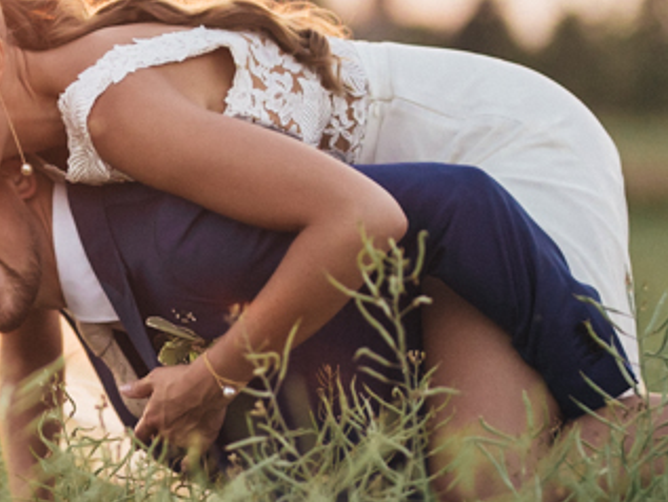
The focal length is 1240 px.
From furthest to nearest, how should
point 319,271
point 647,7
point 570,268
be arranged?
point 647,7
point 570,268
point 319,271

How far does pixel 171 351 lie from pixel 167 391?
264 millimetres

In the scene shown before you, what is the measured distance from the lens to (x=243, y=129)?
2.74 m

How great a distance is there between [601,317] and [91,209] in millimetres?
1240

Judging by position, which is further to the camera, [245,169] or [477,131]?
[477,131]

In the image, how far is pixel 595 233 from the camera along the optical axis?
3342 millimetres

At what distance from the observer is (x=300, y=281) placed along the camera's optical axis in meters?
2.65

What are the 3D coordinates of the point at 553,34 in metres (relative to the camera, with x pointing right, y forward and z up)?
(5.75, 33.16, 5.70)

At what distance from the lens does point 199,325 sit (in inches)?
117

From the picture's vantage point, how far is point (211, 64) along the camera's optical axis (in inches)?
123

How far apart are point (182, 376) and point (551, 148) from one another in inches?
52.4

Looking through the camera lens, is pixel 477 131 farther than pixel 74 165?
Yes

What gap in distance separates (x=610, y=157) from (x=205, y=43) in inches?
49.9

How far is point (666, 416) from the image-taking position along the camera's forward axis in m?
2.95

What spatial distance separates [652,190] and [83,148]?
1013 inches

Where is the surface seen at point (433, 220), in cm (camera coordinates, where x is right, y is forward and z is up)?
(22, 284, 7)

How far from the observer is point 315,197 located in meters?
2.66

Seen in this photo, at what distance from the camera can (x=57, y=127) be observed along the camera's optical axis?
121 inches

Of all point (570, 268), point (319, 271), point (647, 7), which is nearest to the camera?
point (319, 271)

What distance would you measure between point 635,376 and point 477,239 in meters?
0.58

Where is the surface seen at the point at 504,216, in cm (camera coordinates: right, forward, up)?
(39, 290, 8)

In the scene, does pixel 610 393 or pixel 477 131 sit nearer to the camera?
pixel 610 393

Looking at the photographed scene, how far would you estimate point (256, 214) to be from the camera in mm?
2726
